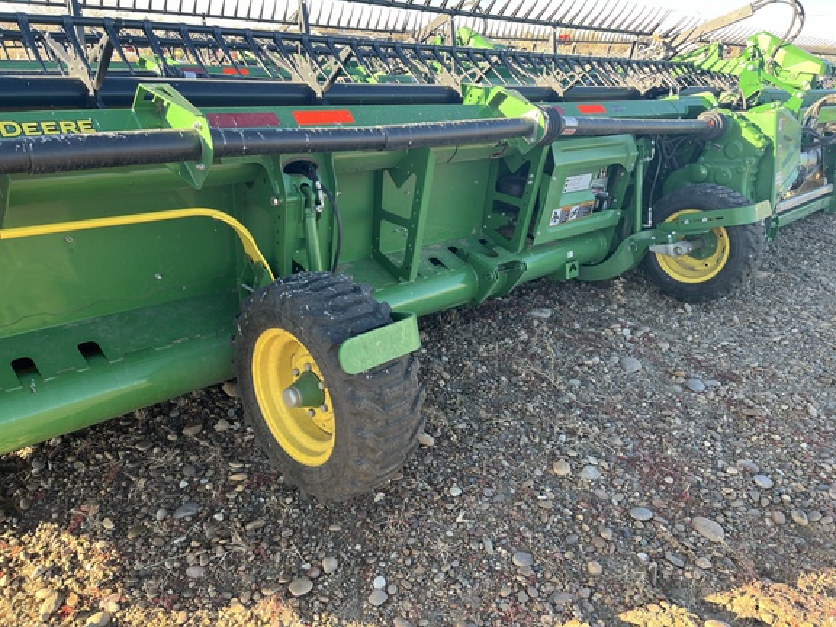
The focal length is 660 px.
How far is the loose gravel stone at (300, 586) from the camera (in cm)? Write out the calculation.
Opposite edges: (288, 586), (313, 586)
Actual size ≈ 9.1 cm
Apparent size = 313 − 288 = 25 px
Distance from the camera = focal length × actual size ÷ apparent size = 660 × 9.1 ÷ 25 = 240.2 cm
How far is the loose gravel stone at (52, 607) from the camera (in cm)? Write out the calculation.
Opposite edges: (62, 593), (40, 619)
Actual size ≈ 11.7 cm
Apparent size = √((62 − 40)² + (619 − 593)²) = 34 px
Distance from the camera = focal length × actual size ÷ apparent size = 660 × 11.7 ÷ 34 = 227.1 cm
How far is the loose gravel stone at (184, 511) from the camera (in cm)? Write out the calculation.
Opposite edges: (172, 513), (200, 508)
Actual size ≈ 11.3 cm
Apparent size = √((200 − 172)² + (513 − 508)²) = 28 px
Distance from the camera = focal length × actual size ÷ apparent size = 660 × 11.3 ÷ 28 = 266.4 cm
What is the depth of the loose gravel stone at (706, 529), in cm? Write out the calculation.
Opposite edges: (692, 519), (724, 538)
Actual size ≈ 15.4 cm
Apparent size = √((724 − 692)² + (538 − 519)²) = 37 px
Distance from the camera = focal length × actual size ÷ apparent size = 660 × 15.4 ÷ 37 = 274.7 cm
